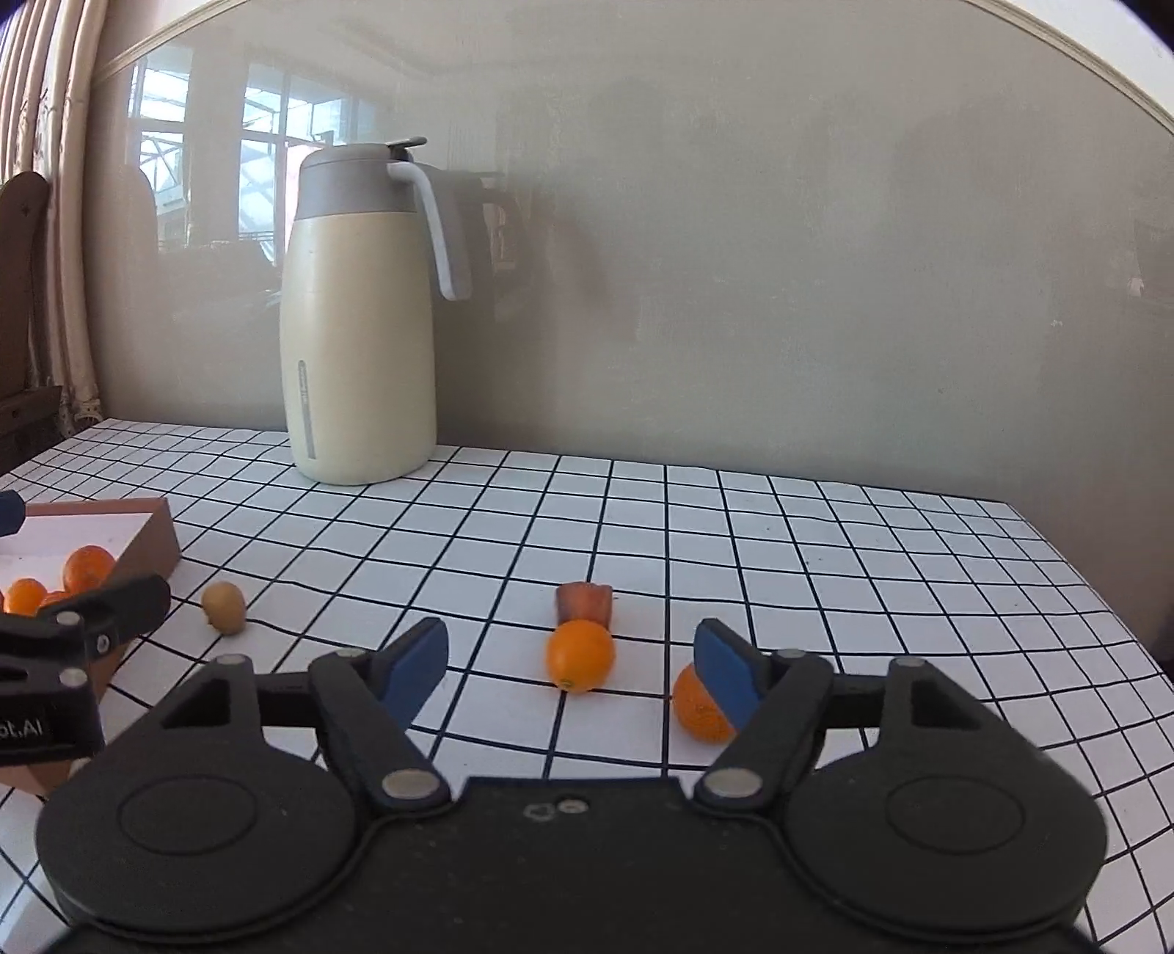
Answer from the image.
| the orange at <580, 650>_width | 1.2 inches. |
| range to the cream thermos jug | 14.3 inches. |
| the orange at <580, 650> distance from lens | 9.3 inches. |
